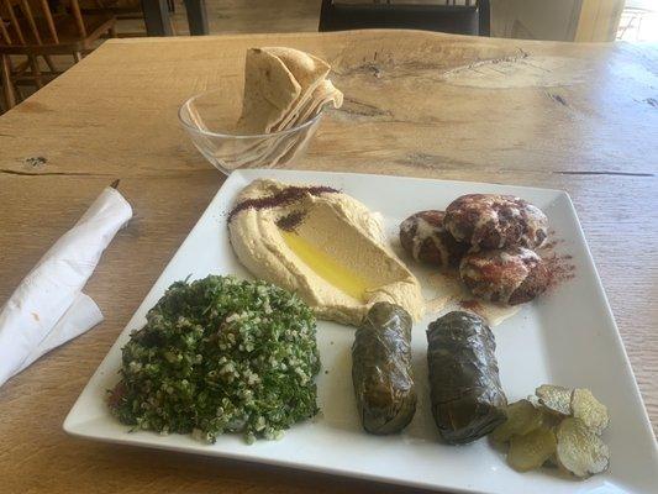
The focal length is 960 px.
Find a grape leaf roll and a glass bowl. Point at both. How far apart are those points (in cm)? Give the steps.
Grape leaf roll: pixel (464, 378), depth ≈ 51.5 cm
Glass bowl: pixel (236, 146), depth ≈ 73.5 cm
Difference in the image plane ≈ 20.6 cm
Depth difference = 73.5 - 51.5 = 22.0 cm
Total distance = √(difference in the image plane² + depth difference²) = √(20.6² + 22.0²) = 30.1 cm
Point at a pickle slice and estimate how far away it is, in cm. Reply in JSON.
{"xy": [580, 448], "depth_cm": 49.3}
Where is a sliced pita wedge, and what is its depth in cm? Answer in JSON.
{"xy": [266, 92], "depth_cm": 76.9}
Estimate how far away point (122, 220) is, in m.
0.69
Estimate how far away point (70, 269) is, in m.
0.62
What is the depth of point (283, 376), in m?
0.52
